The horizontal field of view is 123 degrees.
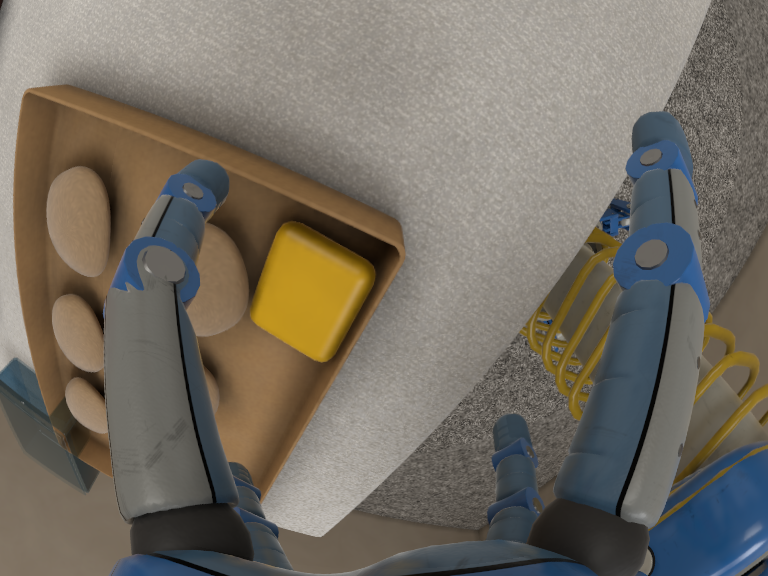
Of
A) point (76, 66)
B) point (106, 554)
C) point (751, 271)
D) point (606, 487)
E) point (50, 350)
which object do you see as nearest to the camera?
point (606, 487)

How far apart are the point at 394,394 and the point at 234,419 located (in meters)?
0.178

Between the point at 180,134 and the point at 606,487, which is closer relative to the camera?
the point at 606,487

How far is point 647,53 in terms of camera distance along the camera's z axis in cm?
17.8

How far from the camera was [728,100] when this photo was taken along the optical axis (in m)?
0.743

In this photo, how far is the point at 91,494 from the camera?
1093 mm

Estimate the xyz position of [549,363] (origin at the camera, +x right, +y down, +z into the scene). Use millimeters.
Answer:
(300, 137, 593)

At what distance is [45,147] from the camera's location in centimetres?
19.3

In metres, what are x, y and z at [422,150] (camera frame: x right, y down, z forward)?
(0.026, -0.091, 0.225)

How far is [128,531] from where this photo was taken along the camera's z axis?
1073 millimetres

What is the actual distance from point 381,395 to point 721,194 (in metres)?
1.514

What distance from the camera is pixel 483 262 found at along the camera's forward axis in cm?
26.4

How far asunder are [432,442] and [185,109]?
156.0 centimetres

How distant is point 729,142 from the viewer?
2.684ft

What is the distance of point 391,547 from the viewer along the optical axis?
5.524 ft

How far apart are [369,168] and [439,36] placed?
10.2 centimetres

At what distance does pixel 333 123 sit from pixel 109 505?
6.291 feet

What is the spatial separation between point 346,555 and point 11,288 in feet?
6.314

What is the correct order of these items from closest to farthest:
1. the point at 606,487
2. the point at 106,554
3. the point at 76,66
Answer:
1. the point at 606,487
2. the point at 76,66
3. the point at 106,554

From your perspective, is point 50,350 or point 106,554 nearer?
point 50,350

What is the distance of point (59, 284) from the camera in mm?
269

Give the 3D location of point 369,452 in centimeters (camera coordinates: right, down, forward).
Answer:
(-1.6, 18.5, 37.4)

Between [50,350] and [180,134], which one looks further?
[50,350]
